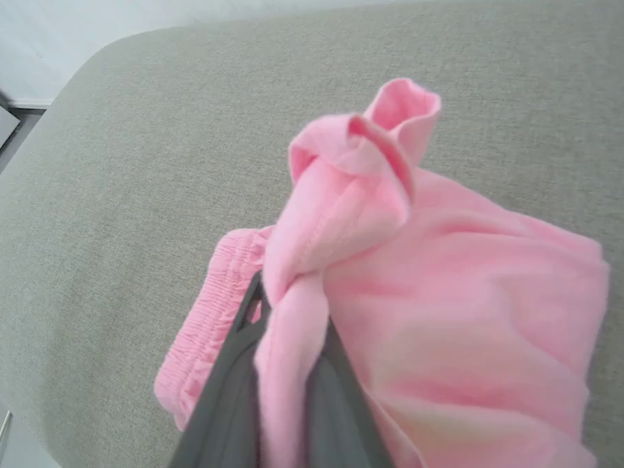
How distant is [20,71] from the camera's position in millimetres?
1064

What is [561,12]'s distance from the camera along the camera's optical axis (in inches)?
10.41

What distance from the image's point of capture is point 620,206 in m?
0.181

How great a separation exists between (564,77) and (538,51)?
33 millimetres

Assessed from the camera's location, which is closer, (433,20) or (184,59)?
(433,20)

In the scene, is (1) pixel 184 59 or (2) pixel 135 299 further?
(1) pixel 184 59

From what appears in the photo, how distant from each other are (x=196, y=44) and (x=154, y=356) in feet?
1.215

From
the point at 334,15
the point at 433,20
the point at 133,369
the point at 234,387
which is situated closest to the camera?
the point at 234,387

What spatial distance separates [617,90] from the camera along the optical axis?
215 mm

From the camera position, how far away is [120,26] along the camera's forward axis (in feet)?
2.261

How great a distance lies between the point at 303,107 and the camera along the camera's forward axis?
280mm

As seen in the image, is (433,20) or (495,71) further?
(433,20)

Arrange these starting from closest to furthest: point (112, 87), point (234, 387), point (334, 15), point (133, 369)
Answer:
point (234, 387) < point (133, 369) < point (334, 15) < point (112, 87)

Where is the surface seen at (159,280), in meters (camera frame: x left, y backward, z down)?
(0.114, -0.247, 0.035)

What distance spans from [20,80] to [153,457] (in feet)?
4.950

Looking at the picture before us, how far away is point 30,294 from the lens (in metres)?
0.300

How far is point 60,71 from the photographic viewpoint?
0.967m

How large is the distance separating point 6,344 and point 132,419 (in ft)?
0.618

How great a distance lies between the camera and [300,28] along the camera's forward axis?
35.7 centimetres

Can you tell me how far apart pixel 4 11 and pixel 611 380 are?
4.185 ft

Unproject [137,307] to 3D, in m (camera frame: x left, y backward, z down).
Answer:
(0.132, -0.247, 0.055)

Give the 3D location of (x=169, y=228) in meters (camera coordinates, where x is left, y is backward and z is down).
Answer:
(0.113, -0.262, -0.005)

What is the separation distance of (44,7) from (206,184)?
0.842 m
